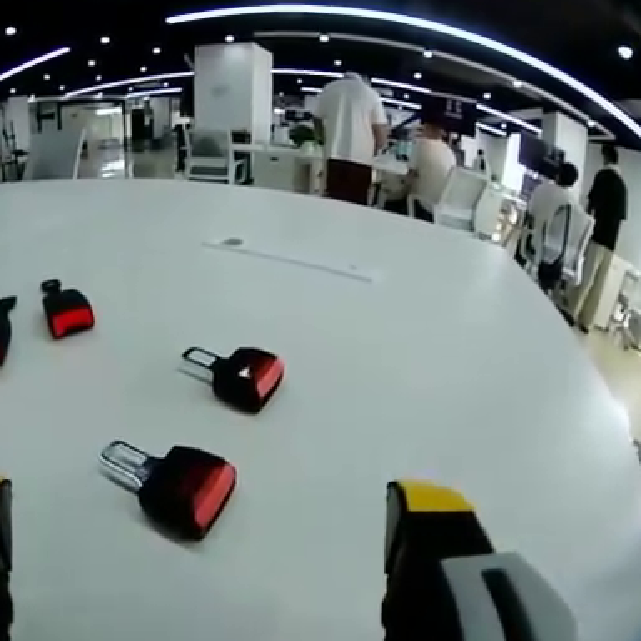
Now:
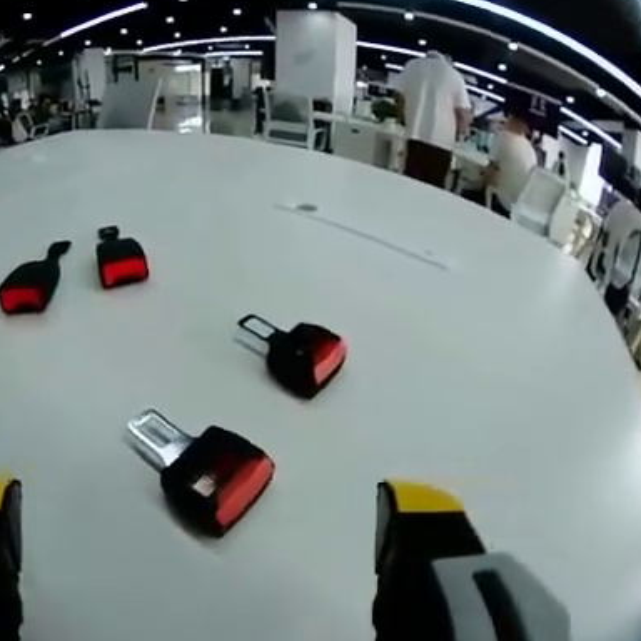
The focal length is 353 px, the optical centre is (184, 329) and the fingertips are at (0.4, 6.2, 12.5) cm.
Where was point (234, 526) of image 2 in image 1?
[210, 529]
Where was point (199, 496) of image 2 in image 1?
[176, 505]
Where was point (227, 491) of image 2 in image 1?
[199, 499]
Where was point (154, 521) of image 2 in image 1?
[133, 534]
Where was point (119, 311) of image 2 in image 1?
[70, 358]
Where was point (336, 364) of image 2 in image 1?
[275, 380]
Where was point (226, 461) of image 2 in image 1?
[193, 473]
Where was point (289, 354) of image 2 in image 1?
[232, 377]
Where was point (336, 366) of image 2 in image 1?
[275, 382]
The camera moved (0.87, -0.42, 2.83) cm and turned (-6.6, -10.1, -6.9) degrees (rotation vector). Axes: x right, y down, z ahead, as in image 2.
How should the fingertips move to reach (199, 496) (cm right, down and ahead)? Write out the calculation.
Same point in image 1: (176, 505)
Lens distortion: too large to triangulate
Estimated depth ≈ 16.0 cm
Right of the camera ≈ 0.7 cm
Down from the camera ≈ 8.2 cm
From the fingertips = (right, down, depth) - fingertips = (0.7, 8.2, 16.0) - (0.4, 6.2, 12.5) = (0.3, 2.0, 3.5) cm
Between the fingers? no
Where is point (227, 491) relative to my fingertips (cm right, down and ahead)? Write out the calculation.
Same point in image 1: (199, 499)
Lens distortion: large, but it mostly cancels out here
With the camera's turn undone = (199, 499) rotated by (6.6, 10.1, 6.9) degrees = (242, 458)
Disparity in y = 458 - 491 = -33 px
Pixels from centre = 458 - 329 = 129 px
Depth = (focal length * move down - pixels from centre * move ahead) / disparity = (353 * (-0.42) - 129 * 2.83) / (-33) = (-148.26 - 365.07) / (-33) = -513.33 / (-33) = 15.6 cm
Right of the camera ≈ 2.0 cm
Down from the camera ≈ 7.7 cm
From the fingertips = (right, down, depth) - fingertips = (2.0, 7.7, 15.6) - (0.4, 6.2, 12.5) = (1.6, 1.5, 3.1) cm
Between the fingers? no
